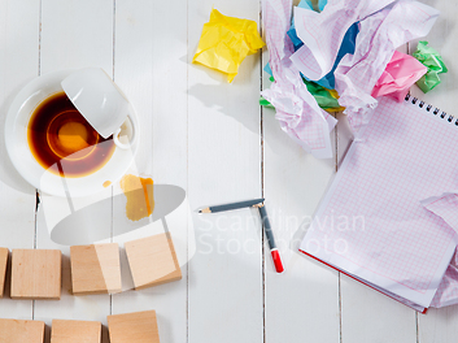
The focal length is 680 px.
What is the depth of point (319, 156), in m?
0.755
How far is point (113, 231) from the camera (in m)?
0.753
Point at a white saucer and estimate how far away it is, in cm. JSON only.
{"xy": [35, 168], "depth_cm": 73.0}
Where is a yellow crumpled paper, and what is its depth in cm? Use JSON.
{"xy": [227, 43], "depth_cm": 75.6}
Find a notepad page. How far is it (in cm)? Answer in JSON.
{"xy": [391, 202], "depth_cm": 75.9}
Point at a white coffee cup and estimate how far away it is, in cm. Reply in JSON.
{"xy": [100, 103], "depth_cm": 68.7}
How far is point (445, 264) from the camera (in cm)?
74.8
